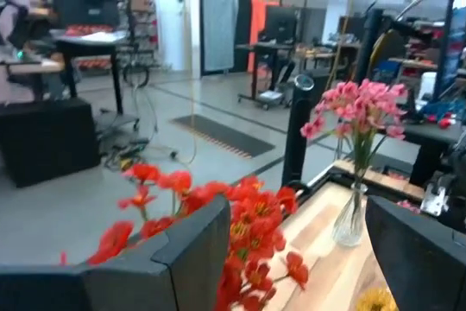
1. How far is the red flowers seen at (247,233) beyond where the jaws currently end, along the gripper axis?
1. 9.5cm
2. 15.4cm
1
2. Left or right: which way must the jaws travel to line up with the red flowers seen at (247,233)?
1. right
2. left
2
